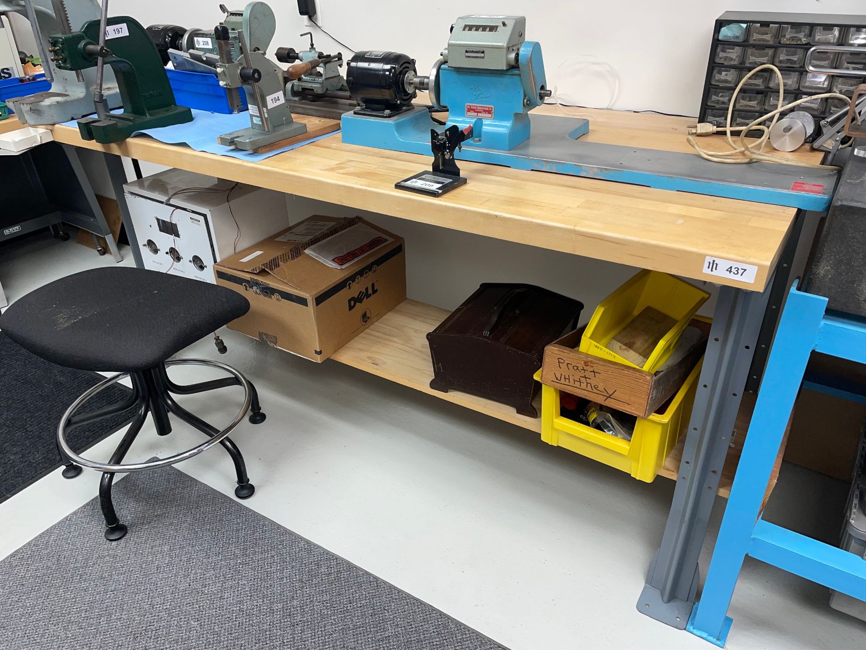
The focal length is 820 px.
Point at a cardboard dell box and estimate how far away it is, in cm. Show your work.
Position in the image: (314, 285)
Opposite edges: (217, 283), (404, 270)
Apparent size = √((404 − 217)² + (283 − 270)²) = 187 px
Real size ≈ 56.4 cm
Distance = focal length × real size / apparent size = 820 × 56.4 / 187 = 247.3 cm
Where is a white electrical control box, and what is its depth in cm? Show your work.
Position in the image: (198, 219)
Opposite edges: (132, 223), (287, 216)
Apparent size = √((287 − 132)² + (223 − 216)²) = 155 px
Real size ≈ 49.4 cm
Distance = focal length × real size / apparent size = 820 × 49.4 / 155 = 261.3 cm
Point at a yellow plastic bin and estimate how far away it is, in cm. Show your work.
Position in the image: (618, 448)
Opposite edges: (542, 436), (688, 424)
Apparent size = √((688 − 542)² + (436 − 424)²) = 146 px
Real size ≈ 34.7 cm
Distance = focal length × real size / apparent size = 820 × 34.7 / 146 = 194.9 cm
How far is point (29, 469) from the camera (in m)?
2.448
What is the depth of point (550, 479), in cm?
238.0
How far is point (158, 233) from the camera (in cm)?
267.8
